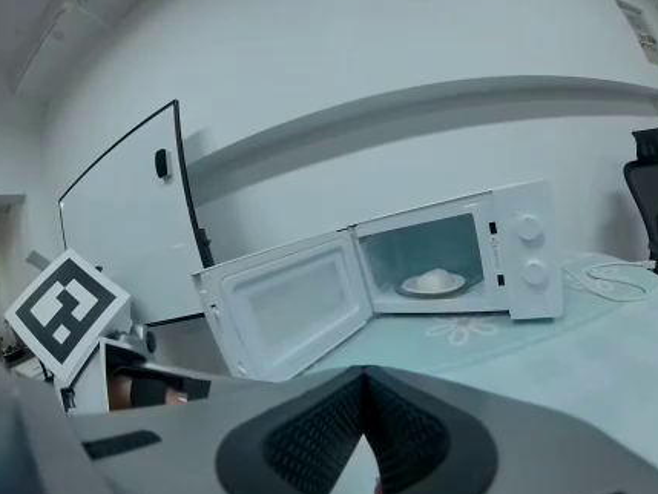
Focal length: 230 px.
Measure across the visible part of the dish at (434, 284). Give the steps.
Actual size ≈ 15.3 cm
Edges: (402, 282), (463, 282)
Size in pixels = 463 − 402 = 61 px
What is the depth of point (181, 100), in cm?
86.2
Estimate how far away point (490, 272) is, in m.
0.41
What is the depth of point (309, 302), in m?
0.47
